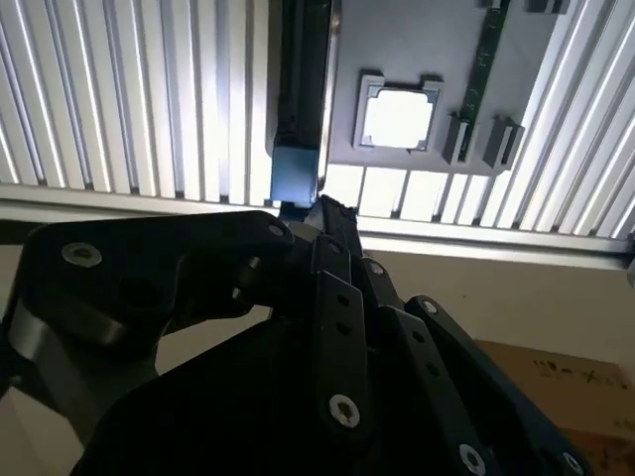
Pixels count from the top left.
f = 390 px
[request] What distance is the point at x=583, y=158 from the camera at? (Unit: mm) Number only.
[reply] 342
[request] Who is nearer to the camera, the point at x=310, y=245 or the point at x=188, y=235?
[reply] point at x=188, y=235
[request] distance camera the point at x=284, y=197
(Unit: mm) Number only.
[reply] 182
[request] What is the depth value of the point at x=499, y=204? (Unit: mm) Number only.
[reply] 364
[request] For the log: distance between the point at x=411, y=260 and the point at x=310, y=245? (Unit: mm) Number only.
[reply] 1214
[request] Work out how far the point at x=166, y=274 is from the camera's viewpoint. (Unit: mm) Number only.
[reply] 75
